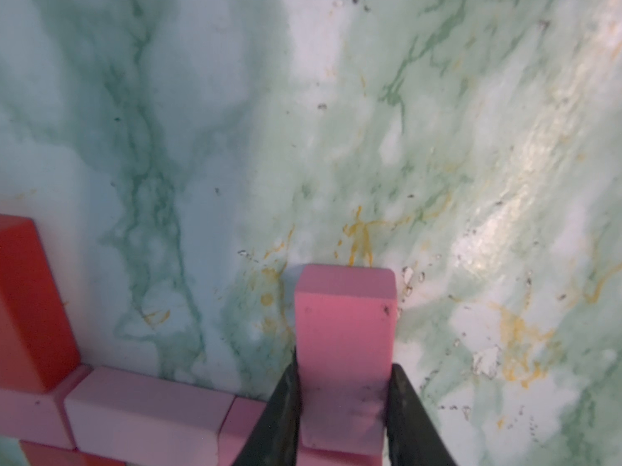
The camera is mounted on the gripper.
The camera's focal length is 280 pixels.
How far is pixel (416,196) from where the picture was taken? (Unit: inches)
3.0 inches
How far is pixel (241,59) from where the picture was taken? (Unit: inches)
2.9 inches
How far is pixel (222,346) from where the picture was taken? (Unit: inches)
4.3 inches
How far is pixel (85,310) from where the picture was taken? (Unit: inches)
4.6 inches
